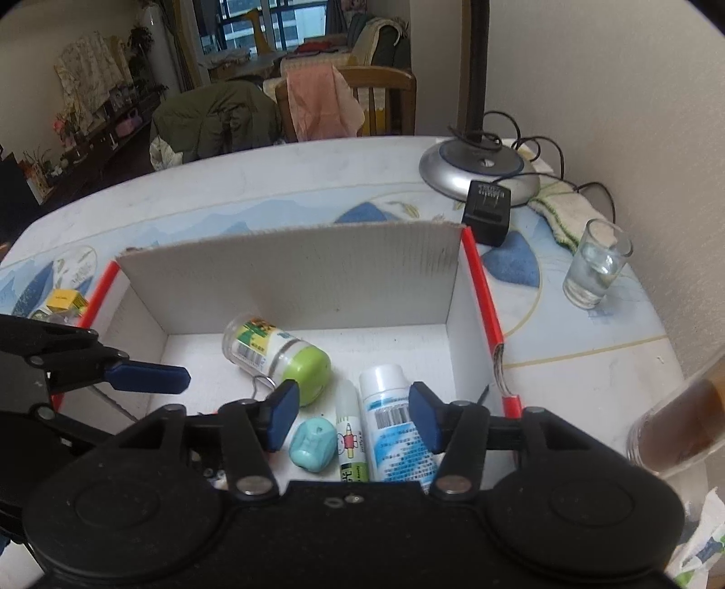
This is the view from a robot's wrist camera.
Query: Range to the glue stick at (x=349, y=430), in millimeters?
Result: 224
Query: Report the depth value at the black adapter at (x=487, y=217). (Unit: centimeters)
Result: 33.2
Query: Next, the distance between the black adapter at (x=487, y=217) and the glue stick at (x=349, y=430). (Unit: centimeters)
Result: 25.6
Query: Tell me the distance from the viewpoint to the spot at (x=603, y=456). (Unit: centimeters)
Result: 5.6
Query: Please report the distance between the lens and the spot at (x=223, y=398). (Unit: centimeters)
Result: 26.3
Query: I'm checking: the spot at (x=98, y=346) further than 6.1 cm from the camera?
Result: Yes
